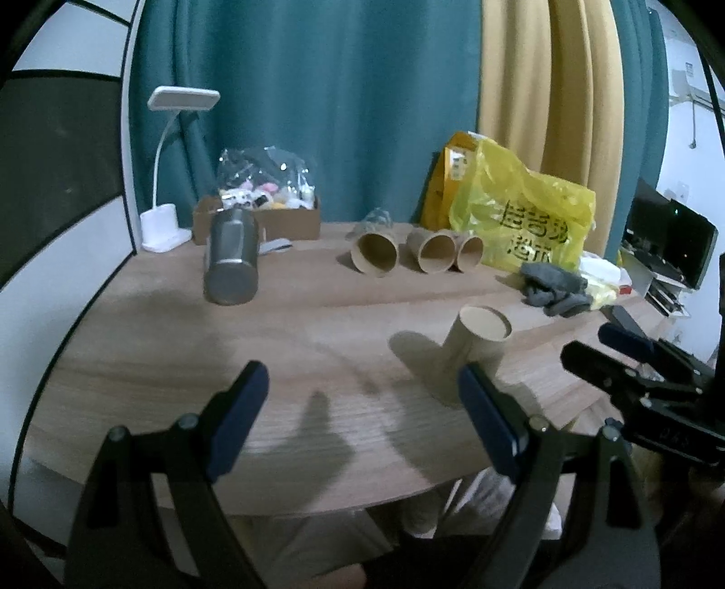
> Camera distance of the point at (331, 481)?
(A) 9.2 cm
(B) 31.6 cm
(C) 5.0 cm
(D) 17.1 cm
(D)
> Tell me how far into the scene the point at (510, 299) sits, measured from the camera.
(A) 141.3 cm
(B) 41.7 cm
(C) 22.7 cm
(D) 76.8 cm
(B)
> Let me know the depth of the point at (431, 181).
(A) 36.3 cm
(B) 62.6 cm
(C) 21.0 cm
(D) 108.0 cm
(B)
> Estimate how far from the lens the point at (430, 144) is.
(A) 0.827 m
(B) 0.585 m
(B)
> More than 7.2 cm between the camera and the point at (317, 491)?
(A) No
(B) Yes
(B)
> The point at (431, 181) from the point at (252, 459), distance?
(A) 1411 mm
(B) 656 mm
(B)
